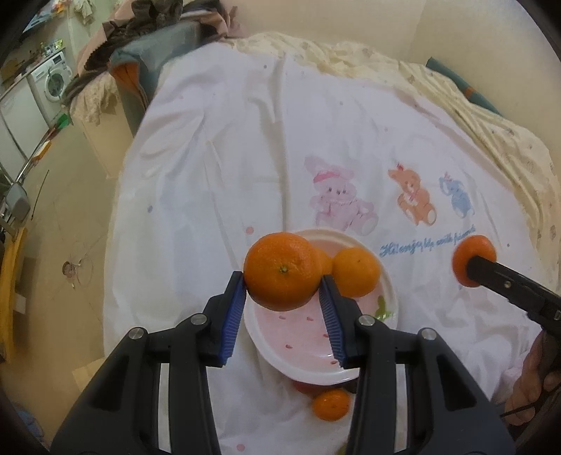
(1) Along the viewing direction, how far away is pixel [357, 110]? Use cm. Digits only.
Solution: 48.0
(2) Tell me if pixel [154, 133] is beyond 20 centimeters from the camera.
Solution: yes
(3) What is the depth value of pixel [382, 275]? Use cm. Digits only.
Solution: 27.1
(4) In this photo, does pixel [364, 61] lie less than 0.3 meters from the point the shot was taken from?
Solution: no
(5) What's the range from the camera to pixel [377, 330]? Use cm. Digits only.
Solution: 6.9
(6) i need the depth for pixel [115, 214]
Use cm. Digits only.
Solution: 26.9
